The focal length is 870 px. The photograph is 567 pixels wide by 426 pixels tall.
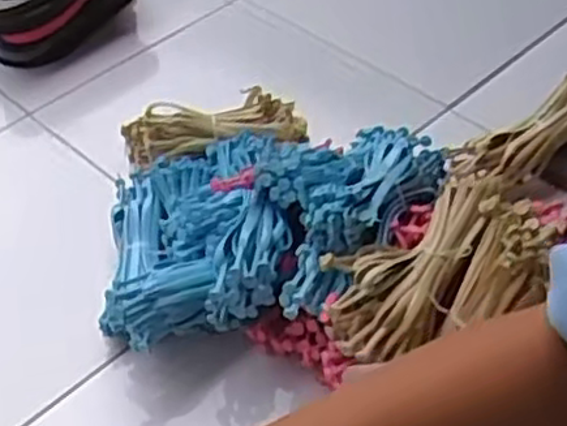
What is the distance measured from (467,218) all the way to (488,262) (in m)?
0.049

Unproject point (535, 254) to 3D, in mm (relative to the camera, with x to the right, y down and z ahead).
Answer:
(197, 33, 699)

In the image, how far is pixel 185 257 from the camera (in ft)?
2.822

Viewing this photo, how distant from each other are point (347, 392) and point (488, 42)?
156.1 cm

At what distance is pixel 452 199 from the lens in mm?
772

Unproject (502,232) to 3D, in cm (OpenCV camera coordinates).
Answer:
(17.7, 1.6, 71.8)

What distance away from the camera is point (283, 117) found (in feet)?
3.432

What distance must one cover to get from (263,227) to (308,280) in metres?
0.074

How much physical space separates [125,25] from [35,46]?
175 millimetres

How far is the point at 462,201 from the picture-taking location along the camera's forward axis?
0.766 m

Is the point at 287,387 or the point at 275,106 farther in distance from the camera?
the point at 275,106

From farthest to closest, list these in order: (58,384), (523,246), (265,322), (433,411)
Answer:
(58,384) → (265,322) → (523,246) → (433,411)

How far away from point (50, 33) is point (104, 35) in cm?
11.3

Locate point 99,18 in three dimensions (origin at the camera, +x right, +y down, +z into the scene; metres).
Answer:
(-0.265, -0.280, 1.248)

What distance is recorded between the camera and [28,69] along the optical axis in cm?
120.4

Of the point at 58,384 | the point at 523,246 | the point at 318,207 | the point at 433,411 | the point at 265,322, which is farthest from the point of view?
the point at 58,384

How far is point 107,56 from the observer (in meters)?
1.191

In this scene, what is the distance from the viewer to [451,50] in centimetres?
173.9

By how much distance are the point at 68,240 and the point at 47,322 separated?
117 mm

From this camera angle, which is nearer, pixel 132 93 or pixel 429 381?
pixel 429 381

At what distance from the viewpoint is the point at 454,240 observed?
2.470 ft

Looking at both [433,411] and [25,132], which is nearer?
[433,411]

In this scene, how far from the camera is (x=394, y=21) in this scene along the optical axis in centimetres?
161.5
